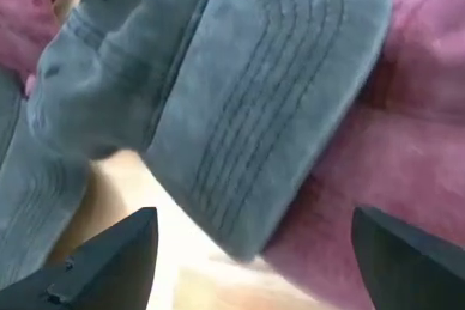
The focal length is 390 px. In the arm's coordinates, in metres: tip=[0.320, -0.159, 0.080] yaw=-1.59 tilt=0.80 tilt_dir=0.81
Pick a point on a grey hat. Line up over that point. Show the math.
Grey hat: pixel (209, 58)
Where the gripper would land: (326, 219)
Error right in the picture ≈ -0.035 m
Error up in the picture ≈ 0.062 m
Picture right, in the arm's axes = (cos(yaw), sin(yaw)) = (cos(-1.59), sin(-1.59)) = (-0.019, -1.000)
Picture up, in the arm's axes = (-sin(yaw), cos(yaw)) = (1.000, -0.019)
Move = error right · picture right + error up · picture up = -0.035 · (-0.019, -1.000) + 0.062 · (1.000, -0.019) = (0.063, 0.034) m
Goal = tip + move = (0.320, -0.159) + (0.063, 0.034) = (0.383, -0.125) m
Distance to move = √(0.063² + 0.034²) = 0.072 m
Lined up before the move (within 0.02 m)? 0.072 ≥ 0.02, so no
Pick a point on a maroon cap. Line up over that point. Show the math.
Maroon cap: pixel (464, 149)
Where the gripper would land: (326, 219)
Error right in the picture ≈ 0.046 m
Error up in the picture ≈ 0.023 m
Picture right, in the arm's axes = (cos(yaw), sin(yaw)) = (cos(-1.59), sin(-1.59)) = (-0.019, -1.000)
Picture up, in the arm's axes = (-sin(yaw), cos(yaw)) = (1.000, -0.019)
Move = error right · picture right + error up · picture up = 0.046 · (-0.019, -1.000) + 0.023 · (1.000, -0.019) = (0.022, -0.046) m
Goal = tip + move = (0.320, -0.159) + (0.022, -0.046) = (0.342, -0.205) m
Distance to move = √(0.022² + (-0.046)²) = 0.051 m
Lined up before the move (within 0.02 m)? 0.051 ≥ 0.02, so no
